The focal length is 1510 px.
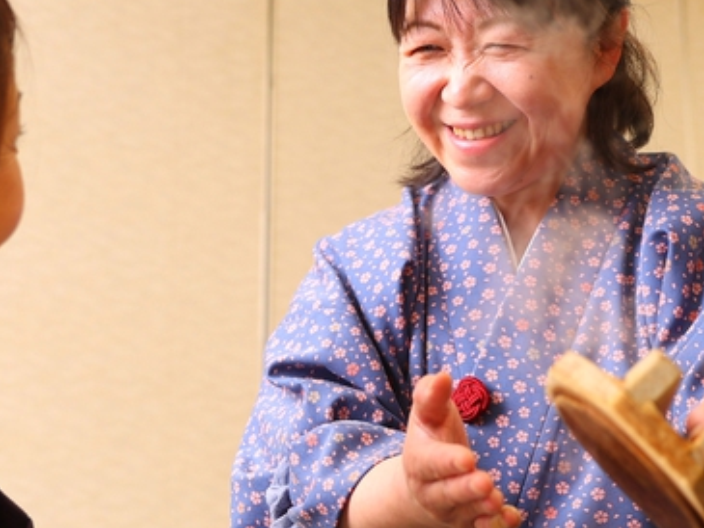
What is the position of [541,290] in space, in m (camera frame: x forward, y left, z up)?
(1.55, -0.19, -0.03)

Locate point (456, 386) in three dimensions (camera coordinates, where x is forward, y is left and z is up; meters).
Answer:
(1.50, -0.10, -0.12)

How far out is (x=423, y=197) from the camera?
5.49ft

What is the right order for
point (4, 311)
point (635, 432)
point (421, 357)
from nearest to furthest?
point (635, 432), point (421, 357), point (4, 311)

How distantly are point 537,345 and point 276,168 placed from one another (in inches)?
65.6

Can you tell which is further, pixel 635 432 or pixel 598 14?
pixel 598 14

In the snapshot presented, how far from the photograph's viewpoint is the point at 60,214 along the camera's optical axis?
280 centimetres

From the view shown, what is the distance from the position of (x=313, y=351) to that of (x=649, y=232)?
355 mm

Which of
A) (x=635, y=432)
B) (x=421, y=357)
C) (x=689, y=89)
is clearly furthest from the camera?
(x=689, y=89)

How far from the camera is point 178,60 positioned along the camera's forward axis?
3037 millimetres

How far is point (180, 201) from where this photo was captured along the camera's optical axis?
2.96 meters

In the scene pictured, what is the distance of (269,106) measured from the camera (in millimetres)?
3153

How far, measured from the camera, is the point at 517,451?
146 cm

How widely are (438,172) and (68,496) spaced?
125cm

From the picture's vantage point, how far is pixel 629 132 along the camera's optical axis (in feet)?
5.59

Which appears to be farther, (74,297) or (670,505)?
(74,297)

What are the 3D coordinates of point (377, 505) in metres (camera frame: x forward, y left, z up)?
(1.19, -0.02, -0.19)

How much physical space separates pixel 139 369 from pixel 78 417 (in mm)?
165

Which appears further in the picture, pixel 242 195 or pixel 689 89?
pixel 689 89

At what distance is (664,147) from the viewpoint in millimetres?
3707

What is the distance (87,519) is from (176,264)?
54cm

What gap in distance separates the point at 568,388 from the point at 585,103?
2.84ft

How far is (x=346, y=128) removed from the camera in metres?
3.26
